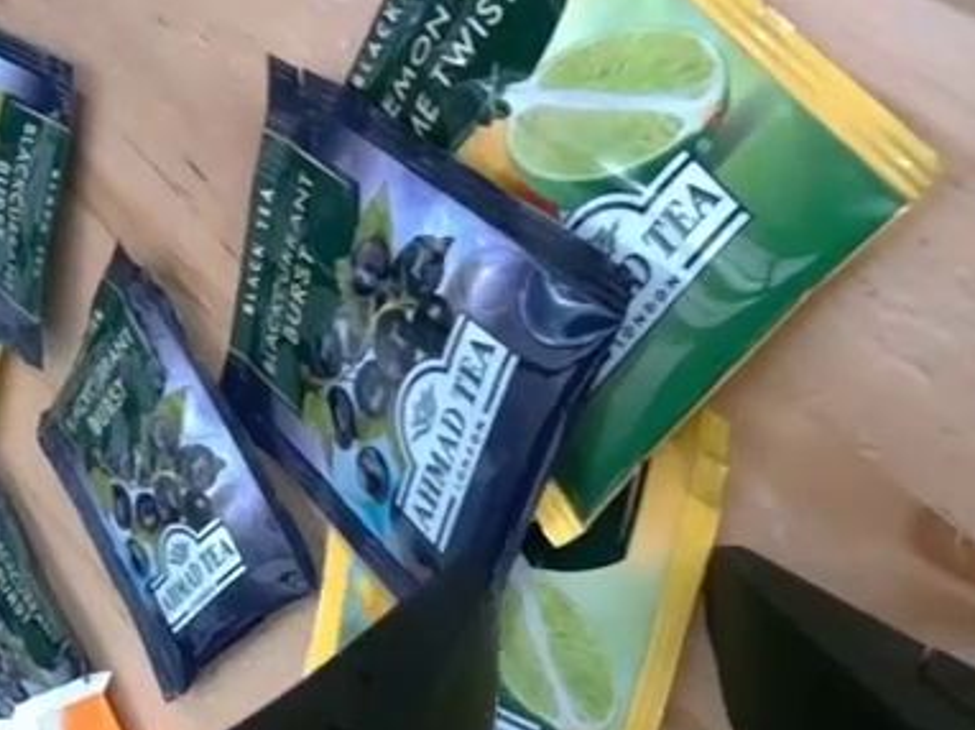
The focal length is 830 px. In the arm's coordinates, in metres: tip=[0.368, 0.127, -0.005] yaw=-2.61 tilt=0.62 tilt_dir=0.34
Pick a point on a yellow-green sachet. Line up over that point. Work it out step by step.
Yellow-green sachet: pixel (590, 652)
Where the gripper would land: (619, 581)
Gap right in the image ~ -0.001 m
Gap up in the image ~ -0.008 m
Image right, in the arm's axes = (cos(yaw), sin(yaw)) = (cos(-2.61), sin(-2.61)) = (-0.862, -0.507)
Image up, in the arm's axes = (-sin(yaw), cos(yaw)) = (0.507, -0.862)
Move = gap right * image right + gap up * image up = -0.001 * (-0.862, -0.507) + (-0.008) * (0.507, -0.862) = (-0.003, 0.007) m
New position = tip + move = (0.368, 0.127) + (-0.003, 0.007) = (0.365, 0.134) m
Distance to move = sqrt((-0.003)**2 + 0.007**2) = 0.008 m
Lined up before moving (within 0.02 m)? 0.008 < 0.02, so yes
